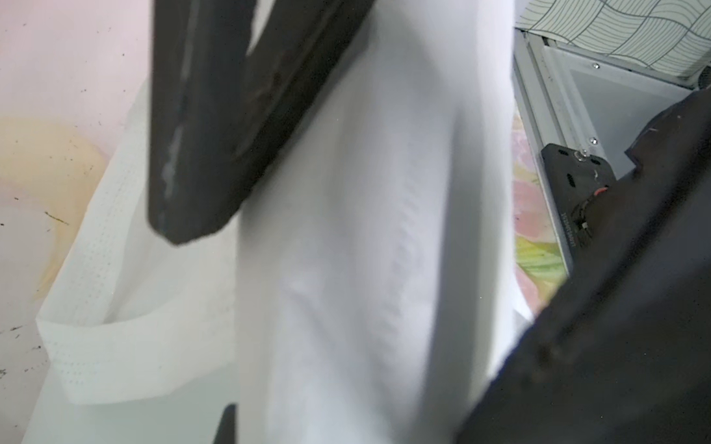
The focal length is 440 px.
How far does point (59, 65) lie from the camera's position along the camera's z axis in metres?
0.322

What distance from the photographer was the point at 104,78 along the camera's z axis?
33.3 centimetres

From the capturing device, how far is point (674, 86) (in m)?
0.694

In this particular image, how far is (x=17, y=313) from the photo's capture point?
0.227m

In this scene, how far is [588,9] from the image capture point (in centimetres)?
62.7

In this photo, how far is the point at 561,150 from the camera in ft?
1.665

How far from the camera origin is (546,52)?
62.6 centimetres

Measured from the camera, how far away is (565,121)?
1.814 feet

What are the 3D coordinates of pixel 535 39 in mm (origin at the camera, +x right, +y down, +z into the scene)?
(230, -232, 639)

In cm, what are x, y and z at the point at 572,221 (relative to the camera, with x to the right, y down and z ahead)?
(18.7, -0.3, 45.4)

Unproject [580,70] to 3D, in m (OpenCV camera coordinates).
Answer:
(0.277, -0.187, 0.632)

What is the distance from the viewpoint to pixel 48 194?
267 mm
